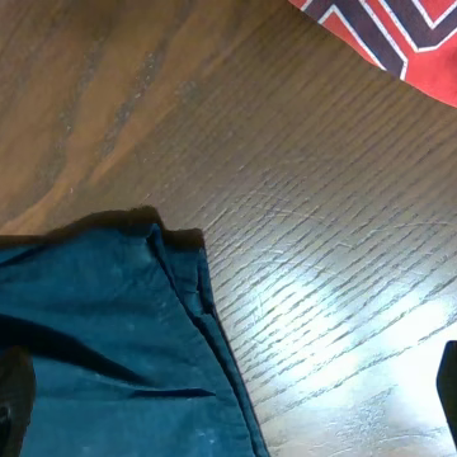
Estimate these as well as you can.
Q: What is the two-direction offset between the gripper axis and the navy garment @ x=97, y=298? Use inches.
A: Move 2.9 in to the left and 2.2 in down.
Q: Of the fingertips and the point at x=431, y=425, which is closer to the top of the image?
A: The fingertips are closer to the top edge than the point at x=431, y=425.
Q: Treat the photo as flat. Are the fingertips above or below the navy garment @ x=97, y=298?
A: The fingertips appear below the navy garment @ x=97, y=298 in the photo.
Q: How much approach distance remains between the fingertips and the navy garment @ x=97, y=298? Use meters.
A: I'd say 0.114 m.
